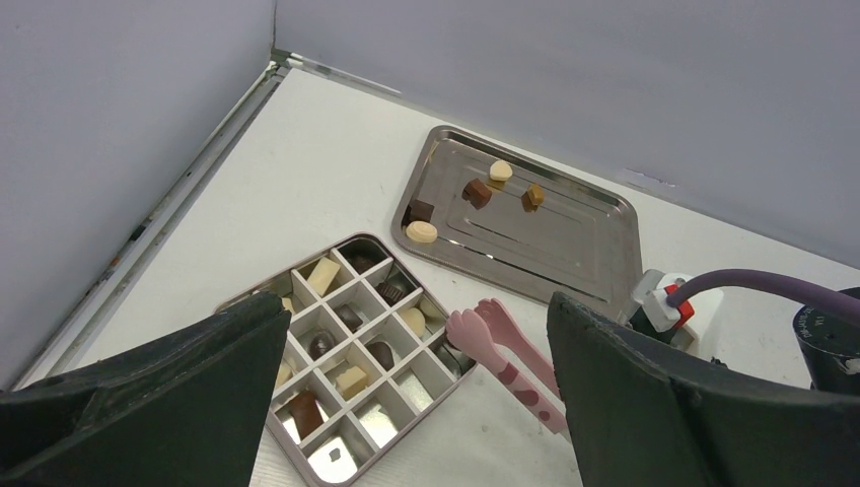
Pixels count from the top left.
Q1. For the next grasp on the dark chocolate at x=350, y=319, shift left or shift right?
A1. Left.

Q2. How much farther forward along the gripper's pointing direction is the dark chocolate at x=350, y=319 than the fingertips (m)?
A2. ~0.136m.

